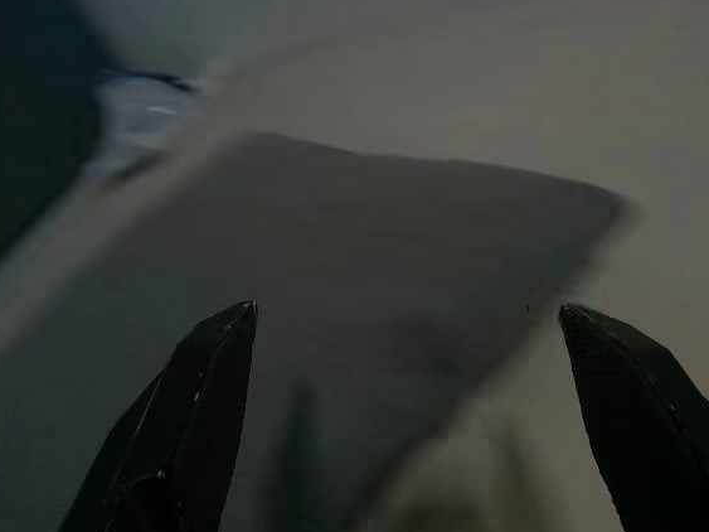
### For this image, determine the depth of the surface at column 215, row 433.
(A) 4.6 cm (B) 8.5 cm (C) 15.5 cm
B

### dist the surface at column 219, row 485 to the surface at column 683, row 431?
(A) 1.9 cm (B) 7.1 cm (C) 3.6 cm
B

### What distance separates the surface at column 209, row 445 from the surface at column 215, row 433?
0.3 cm

